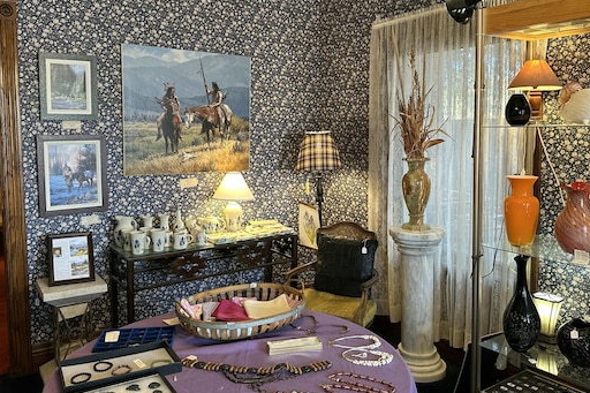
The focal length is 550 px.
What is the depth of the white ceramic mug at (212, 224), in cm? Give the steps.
Endpoints: (198, 222), (223, 222)
Physical span ≈ 20.3 cm
Span in the image = 223 - 198 = 25 px
Depth = focal length * physical span / span in the image = 550 * 20.3 / 25 = 446.6 cm
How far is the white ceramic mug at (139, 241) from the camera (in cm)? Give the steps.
Endpoints: (139, 230), (139, 255)
Physical span ≈ 17.7 cm
Span in the image = 255 - 230 = 25 px
Depth = focal length * physical span / span in the image = 550 * 17.7 / 25 = 389.4 cm
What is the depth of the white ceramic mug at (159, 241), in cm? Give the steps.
Endpoints: (158, 228), (158, 252)
Physical span ≈ 17.7 cm
Span in the image = 252 - 228 = 24 px
Depth = focal length * physical span / span in the image = 550 * 17.7 / 24 = 405.6 cm
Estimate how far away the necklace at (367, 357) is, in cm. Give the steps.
Endpoints: (342, 356), (393, 358)
Physical span ≈ 21.0 cm
Span in the image = sqrt((393 - 342)^2 + (358 - 356)^2) = 51 px
Depth = focal length * physical span / span in the image = 550 * 21.0 / 51 = 226.5 cm
